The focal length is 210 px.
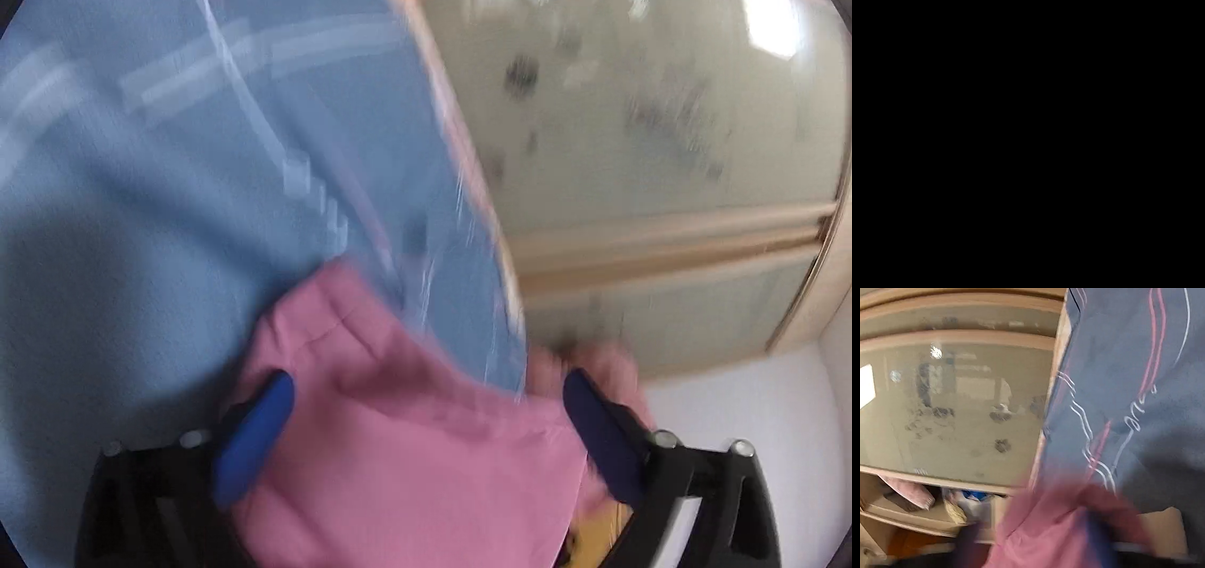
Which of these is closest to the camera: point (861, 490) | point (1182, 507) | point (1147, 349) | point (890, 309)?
point (1182, 507)

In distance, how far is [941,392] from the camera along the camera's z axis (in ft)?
2.641

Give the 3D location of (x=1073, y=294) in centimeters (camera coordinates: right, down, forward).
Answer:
(10.1, -34.5, 43.9)

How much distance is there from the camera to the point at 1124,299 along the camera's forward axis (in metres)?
0.221

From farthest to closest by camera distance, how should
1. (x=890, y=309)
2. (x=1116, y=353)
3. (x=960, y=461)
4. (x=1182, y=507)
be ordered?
(x=960, y=461)
(x=890, y=309)
(x=1116, y=353)
(x=1182, y=507)

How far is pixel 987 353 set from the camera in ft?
2.408

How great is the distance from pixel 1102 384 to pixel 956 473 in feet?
3.114

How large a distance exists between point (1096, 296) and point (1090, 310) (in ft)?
0.129

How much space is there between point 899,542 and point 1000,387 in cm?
227.1

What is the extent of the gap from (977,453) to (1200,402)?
3.127ft

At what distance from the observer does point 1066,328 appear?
533mm

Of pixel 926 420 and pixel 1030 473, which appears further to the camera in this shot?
pixel 1030 473

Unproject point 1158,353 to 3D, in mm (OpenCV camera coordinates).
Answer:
(113, -71, 154)

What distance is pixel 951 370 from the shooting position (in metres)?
0.759

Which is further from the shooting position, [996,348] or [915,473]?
[915,473]

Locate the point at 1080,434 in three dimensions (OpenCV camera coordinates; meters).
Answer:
(0.083, 0.009, 0.351)

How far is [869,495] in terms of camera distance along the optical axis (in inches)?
52.42

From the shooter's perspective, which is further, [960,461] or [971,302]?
[960,461]

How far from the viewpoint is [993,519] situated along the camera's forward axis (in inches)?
52.69

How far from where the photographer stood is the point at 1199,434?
0.099 metres

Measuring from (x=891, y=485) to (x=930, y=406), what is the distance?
0.782m

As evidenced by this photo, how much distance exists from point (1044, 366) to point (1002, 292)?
0.336 metres

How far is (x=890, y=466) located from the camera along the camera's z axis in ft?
3.259
